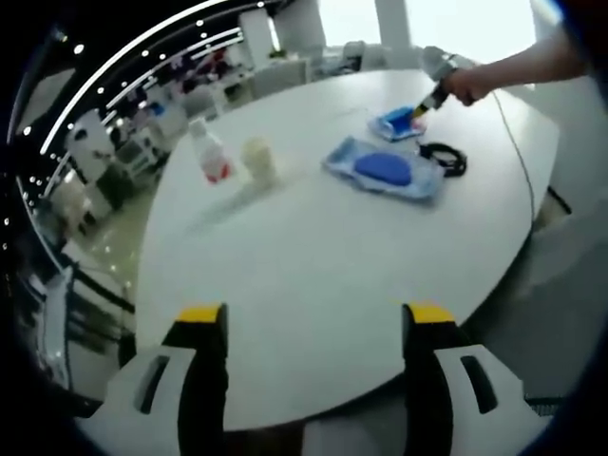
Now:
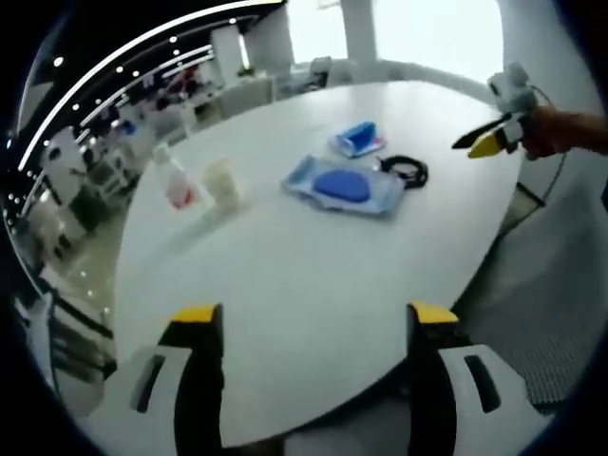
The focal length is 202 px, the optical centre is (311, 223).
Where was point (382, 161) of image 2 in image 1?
[422, 147]
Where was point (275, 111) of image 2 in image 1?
[311, 92]
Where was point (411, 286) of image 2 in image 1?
[448, 275]
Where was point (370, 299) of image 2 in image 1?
[407, 285]
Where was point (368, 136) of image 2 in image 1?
[408, 120]
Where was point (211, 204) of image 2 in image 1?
[248, 180]
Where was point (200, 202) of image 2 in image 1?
[237, 178]
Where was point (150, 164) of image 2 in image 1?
[182, 141]
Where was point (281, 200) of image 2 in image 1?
[320, 180]
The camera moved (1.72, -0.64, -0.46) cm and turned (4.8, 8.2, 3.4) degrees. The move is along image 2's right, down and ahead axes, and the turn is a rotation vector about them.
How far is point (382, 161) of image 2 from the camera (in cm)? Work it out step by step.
Same point in image 1: (422, 147)
Lens distortion: too large to triangulate
Estimated depth ≈ 39.4 cm
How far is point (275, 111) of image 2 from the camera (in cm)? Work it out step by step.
Same point in image 1: (311, 92)
Lens distortion: too large to triangulate
Estimated depth ≈ 82.5 cm
